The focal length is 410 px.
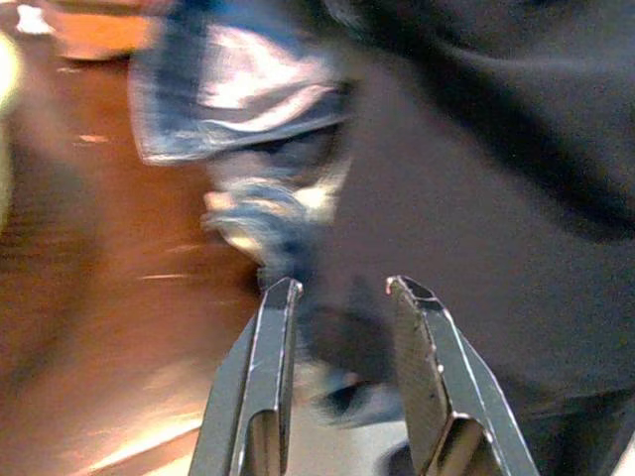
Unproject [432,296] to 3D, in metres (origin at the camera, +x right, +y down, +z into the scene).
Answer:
(0.026, 0.015, 0.098)

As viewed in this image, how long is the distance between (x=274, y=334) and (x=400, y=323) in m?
0.035

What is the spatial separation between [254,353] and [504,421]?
45 mm

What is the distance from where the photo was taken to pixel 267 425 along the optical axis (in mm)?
68

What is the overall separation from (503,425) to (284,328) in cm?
4.3

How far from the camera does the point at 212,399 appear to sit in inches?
2.75

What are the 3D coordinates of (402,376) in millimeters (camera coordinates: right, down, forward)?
(18, 32, 94)

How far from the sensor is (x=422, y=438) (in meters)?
0.079

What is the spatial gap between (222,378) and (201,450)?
0.013m

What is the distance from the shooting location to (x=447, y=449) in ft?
0.238

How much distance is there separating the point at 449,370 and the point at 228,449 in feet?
0.134

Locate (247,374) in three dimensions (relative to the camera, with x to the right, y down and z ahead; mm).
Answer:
(-14, 25, 74)

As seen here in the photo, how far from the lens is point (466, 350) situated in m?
0.080

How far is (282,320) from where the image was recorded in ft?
0.278

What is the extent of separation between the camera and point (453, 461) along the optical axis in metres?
0.073

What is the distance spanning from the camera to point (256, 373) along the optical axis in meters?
0.073

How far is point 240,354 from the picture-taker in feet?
0.257
